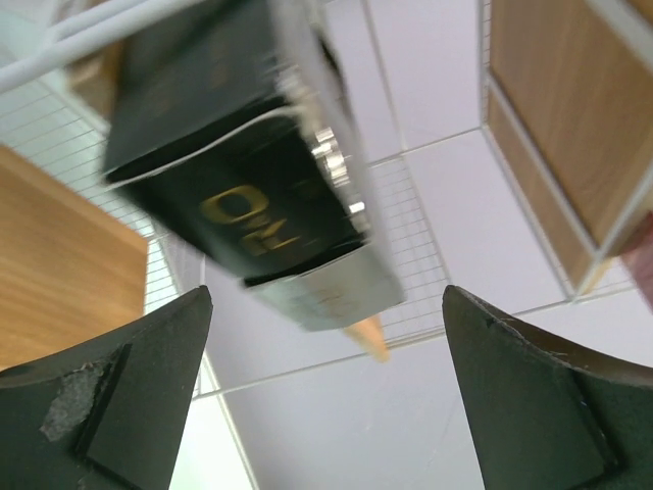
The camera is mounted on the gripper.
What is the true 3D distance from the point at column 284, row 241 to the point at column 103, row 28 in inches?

2.2

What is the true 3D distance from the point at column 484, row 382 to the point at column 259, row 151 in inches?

3.4

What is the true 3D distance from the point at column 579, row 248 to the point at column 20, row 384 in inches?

11.4

